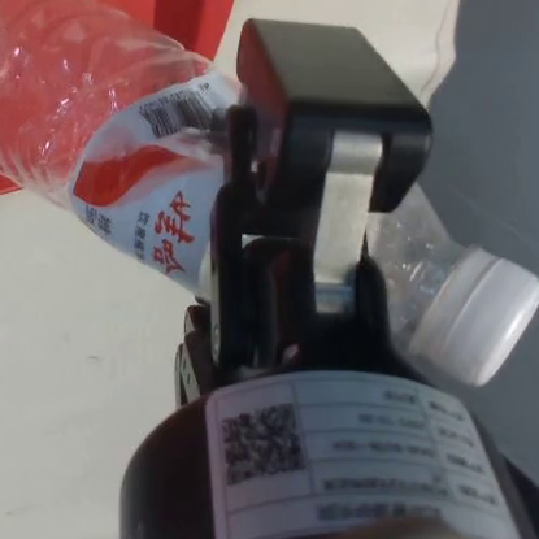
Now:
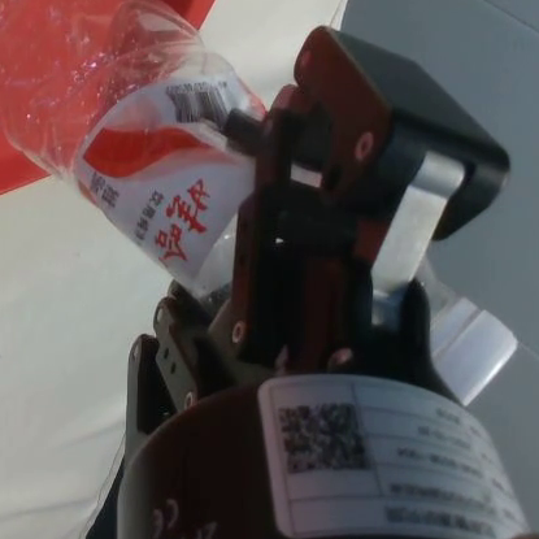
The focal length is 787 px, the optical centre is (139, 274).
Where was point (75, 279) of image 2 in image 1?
[170, 286]
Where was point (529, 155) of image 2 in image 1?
out of view
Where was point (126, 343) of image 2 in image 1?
hidden
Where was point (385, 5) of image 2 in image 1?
out of view
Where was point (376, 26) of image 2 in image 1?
out of view
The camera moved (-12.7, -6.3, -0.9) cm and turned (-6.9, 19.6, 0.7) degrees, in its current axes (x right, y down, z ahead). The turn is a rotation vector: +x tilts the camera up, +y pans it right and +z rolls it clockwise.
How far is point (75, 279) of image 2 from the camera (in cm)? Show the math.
In image 1: (170, 286)
Lens distortion: small
With the camera's turn undone = (170, 286) rotated by (6.9, -19.6, -0.7) degrees = (-108, 190)
Shift in x = -108 - 75 = -183 px
Pixels from centre = -108 - 139 = -247 px
Depth = (focal length · move right - pixels from centre · move ahead) / shift = (787 · (-12.7) - (-247) · (-0.9)) / (-183) = (-9994.9 - 222.3) / (-183) = -10217.2 / (-183) = 55.8 cm
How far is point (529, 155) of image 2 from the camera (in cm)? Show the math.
In image 1: out of view, so can't triangulate
Estimated depth ≈ 102.3 cm
